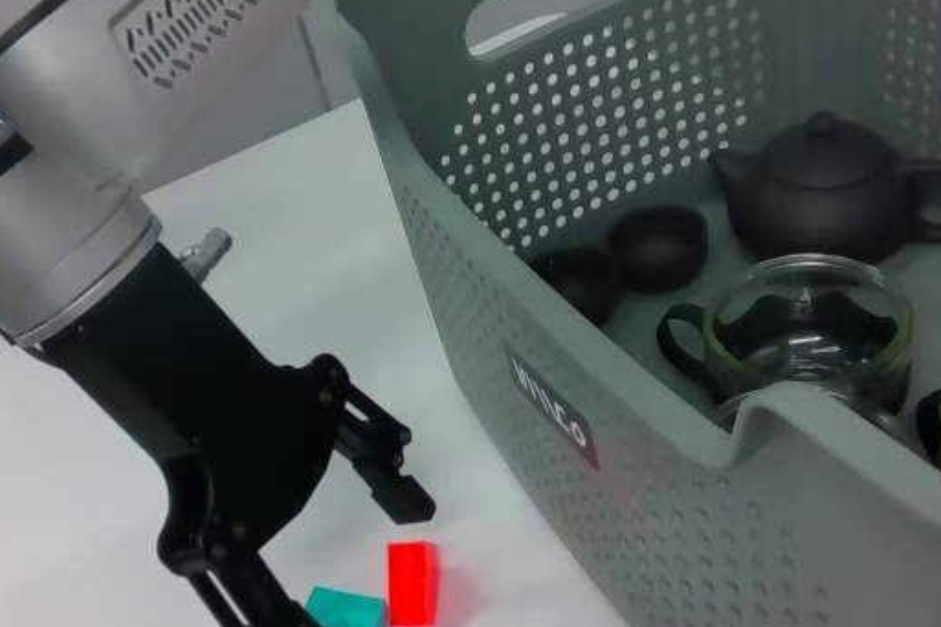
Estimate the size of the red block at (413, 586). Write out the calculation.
Physical size ~ 3.0 cm
Opposite edges: (413, 543), (413, 626)
Apparent size = 626 - 543 = 83 px
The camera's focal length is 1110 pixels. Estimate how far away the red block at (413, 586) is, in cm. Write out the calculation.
Distance from the camera = focal length * physical size / apparent size = 1110 * 3.0 / 83 = 40.1 cm
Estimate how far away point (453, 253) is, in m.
0.38
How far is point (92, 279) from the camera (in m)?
0.30
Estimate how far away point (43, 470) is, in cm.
54.3
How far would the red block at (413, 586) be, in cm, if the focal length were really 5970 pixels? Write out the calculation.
Distance from the camera = focal length * physical size / apparent size = 5970 * 3.0 / 83 = 215.8 cm
